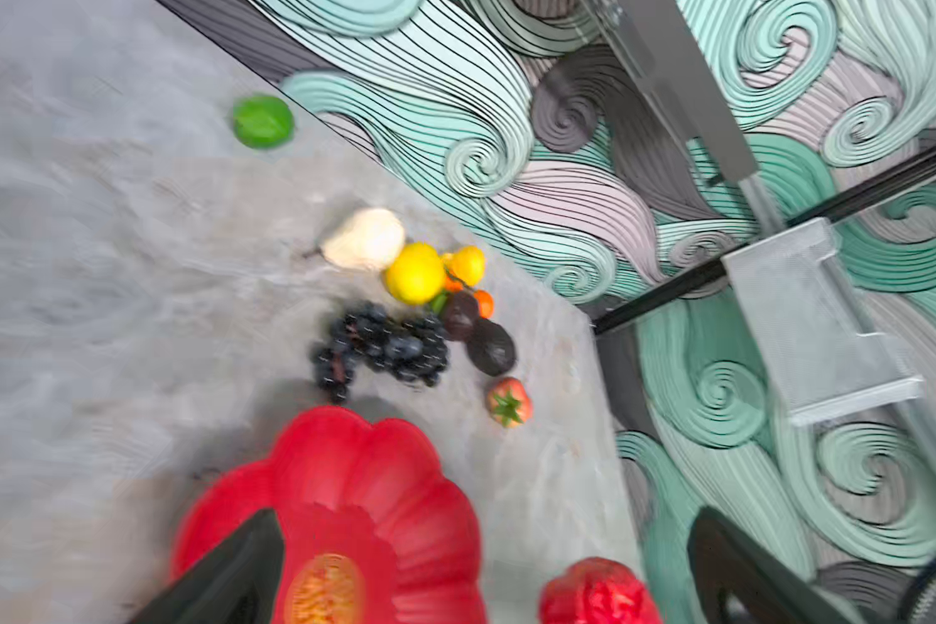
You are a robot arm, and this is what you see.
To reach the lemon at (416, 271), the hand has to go left.
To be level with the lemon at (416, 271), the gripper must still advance 39.3 centimeters.
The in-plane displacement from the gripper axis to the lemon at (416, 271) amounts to 8.3 centimeters left and 13.2 centimeters down.
